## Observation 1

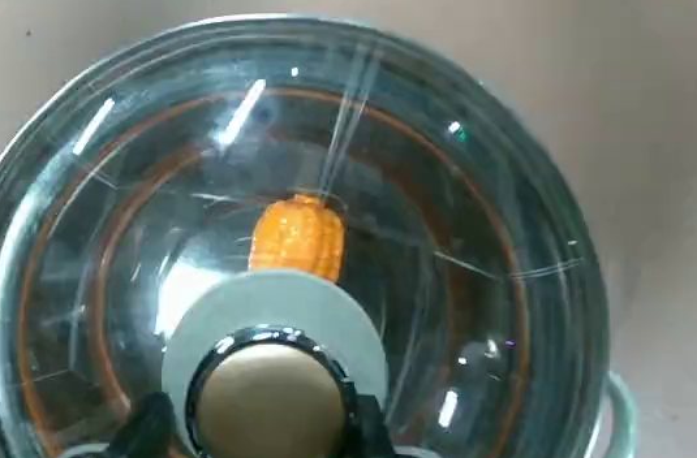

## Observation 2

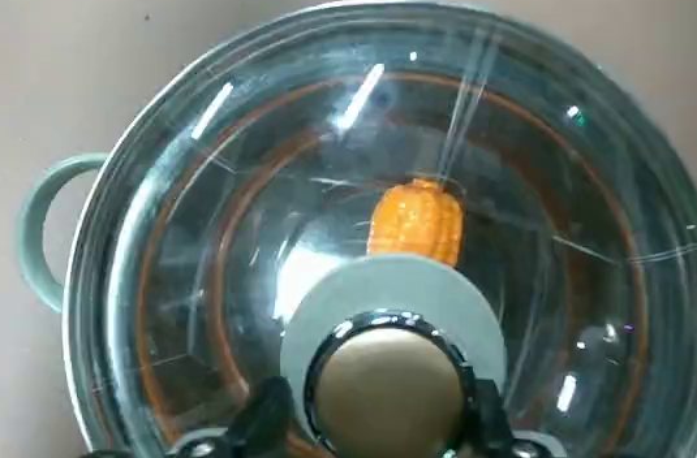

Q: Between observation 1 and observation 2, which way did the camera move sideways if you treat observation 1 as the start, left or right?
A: left
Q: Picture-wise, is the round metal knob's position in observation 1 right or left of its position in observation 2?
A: left
